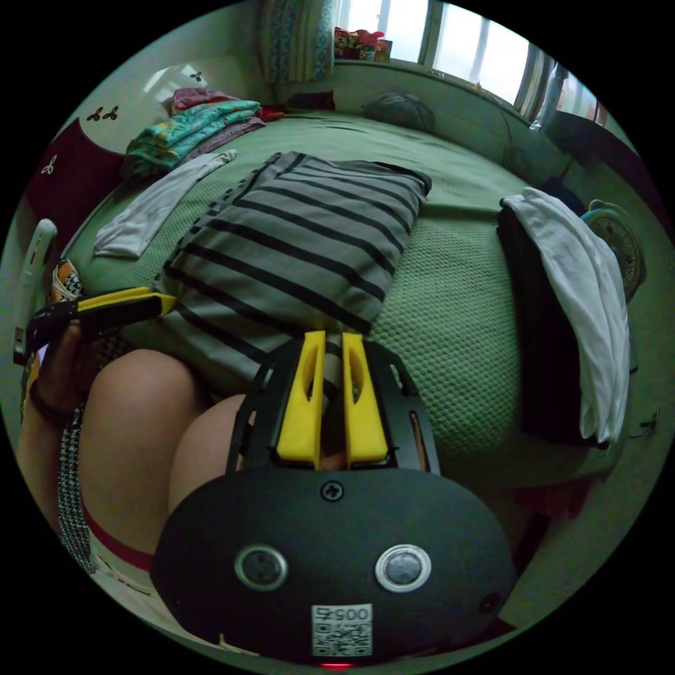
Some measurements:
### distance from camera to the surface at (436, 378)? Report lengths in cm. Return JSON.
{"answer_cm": 18.0}

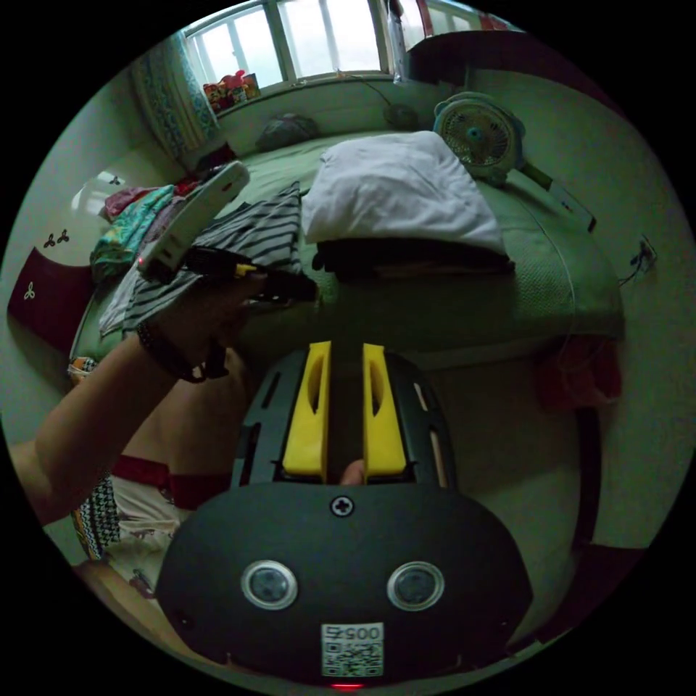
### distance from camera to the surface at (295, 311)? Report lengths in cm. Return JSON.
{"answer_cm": 32.5}

